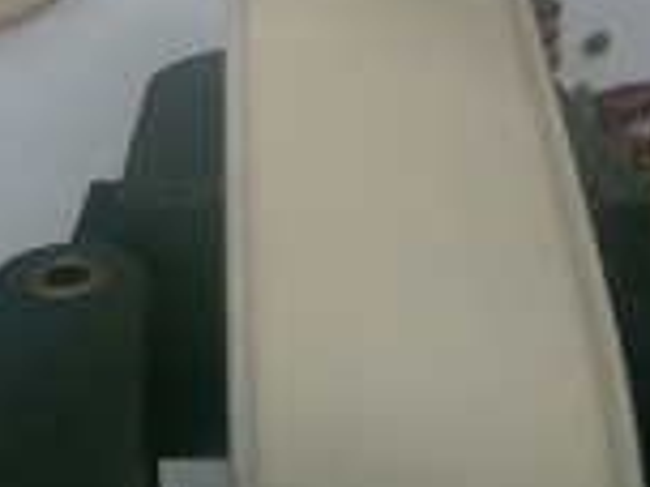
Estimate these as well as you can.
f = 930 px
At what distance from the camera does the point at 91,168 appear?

7.6 inches

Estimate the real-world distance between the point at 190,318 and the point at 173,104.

1.1 inches

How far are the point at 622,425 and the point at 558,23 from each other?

6.1 inches

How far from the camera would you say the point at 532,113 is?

3.2 inches

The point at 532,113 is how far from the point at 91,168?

5.2 inches

